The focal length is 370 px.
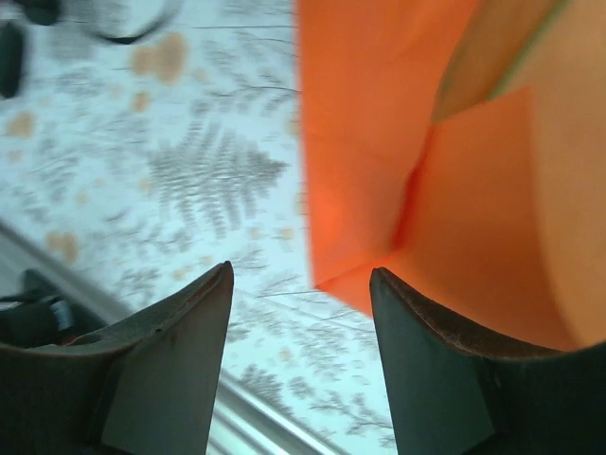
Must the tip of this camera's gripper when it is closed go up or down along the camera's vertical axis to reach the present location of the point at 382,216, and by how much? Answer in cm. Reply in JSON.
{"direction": "up", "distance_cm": 2.5}

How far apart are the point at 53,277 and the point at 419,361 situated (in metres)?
0.522

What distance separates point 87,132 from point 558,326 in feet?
1.520

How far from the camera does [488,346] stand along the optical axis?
0.230 ft

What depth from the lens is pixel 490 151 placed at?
8.22 inches

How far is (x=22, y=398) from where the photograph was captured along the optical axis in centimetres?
4.4

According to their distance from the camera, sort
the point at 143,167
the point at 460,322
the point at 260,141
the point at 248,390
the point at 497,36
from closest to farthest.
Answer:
1. the point at 460,322
2. the point at 497,36
3. the point at 260,141
4. the point at 248,390
5. the point at 143,167

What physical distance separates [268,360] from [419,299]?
22.4cm

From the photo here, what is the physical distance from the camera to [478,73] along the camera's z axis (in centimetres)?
20.8

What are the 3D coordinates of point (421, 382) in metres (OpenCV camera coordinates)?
(0.027, 0.036, 0.085)

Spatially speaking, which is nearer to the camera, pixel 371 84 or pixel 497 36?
pixel 497 36

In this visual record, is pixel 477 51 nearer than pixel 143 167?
Yes

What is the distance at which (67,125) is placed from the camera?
432 millimetres

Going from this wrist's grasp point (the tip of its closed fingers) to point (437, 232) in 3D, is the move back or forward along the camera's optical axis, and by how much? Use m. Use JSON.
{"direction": "forward", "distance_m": 0.077}

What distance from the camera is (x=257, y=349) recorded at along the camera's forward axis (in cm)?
30.7

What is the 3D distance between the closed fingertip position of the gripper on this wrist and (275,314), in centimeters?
15.7

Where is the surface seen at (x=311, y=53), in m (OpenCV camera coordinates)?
(0.005, -0.121, 0.261)

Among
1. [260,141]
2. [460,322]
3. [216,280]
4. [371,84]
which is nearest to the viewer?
[460,322]

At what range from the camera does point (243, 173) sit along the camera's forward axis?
0.302m

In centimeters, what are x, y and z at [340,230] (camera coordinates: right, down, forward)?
(2.5, 0.3, 25.9)

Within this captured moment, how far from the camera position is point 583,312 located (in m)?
0.193

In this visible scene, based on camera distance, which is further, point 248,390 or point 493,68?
point 248,390

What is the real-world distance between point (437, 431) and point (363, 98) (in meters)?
0.209

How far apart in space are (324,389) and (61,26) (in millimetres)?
484

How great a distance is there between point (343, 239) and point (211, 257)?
0.423 ft

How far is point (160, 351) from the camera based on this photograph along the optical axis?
0.076 metres

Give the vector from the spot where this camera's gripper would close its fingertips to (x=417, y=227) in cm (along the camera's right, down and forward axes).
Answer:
(7.2, -1.9, 8.3)
